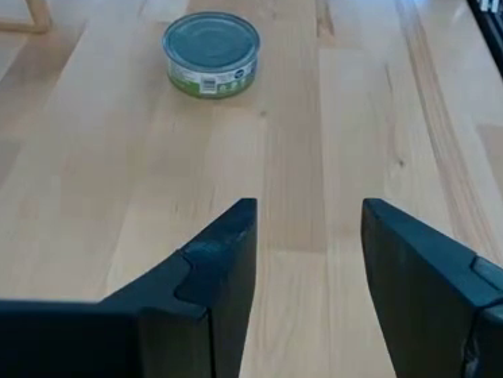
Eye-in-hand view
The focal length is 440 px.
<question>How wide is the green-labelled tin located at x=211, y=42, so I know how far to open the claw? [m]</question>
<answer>approximately 0.075 m</answer>
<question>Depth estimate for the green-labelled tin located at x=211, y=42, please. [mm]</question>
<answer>approximately 380 mm</answer>
